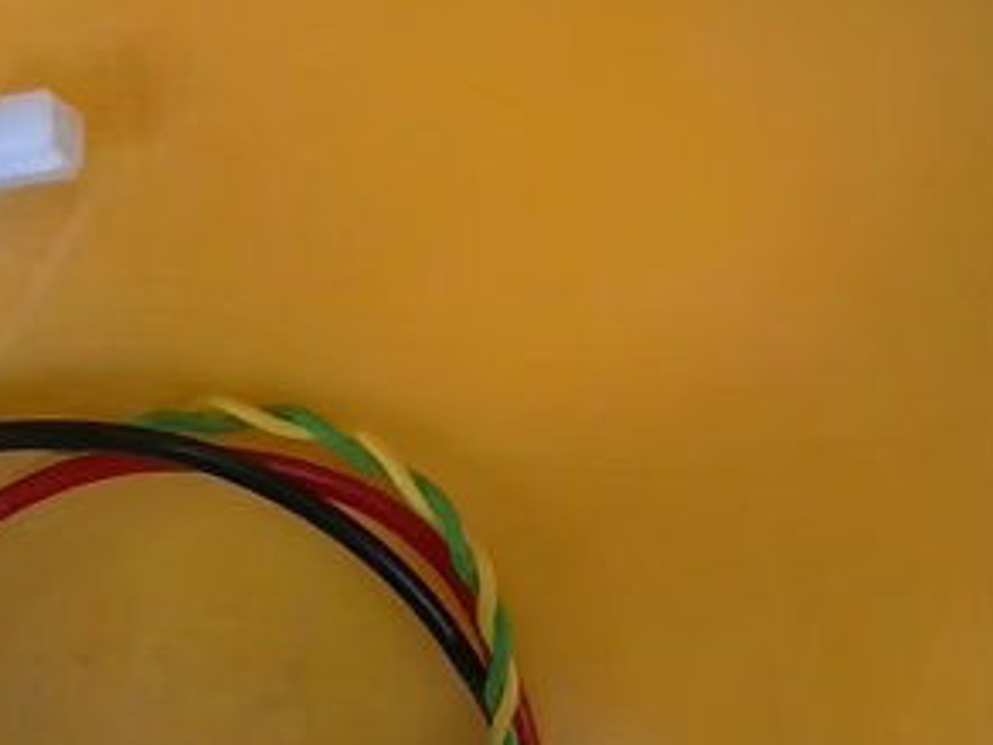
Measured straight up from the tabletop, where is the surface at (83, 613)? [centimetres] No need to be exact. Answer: It's 0 centimeters up.
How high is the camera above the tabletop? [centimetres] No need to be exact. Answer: It's 8 centimeters up.
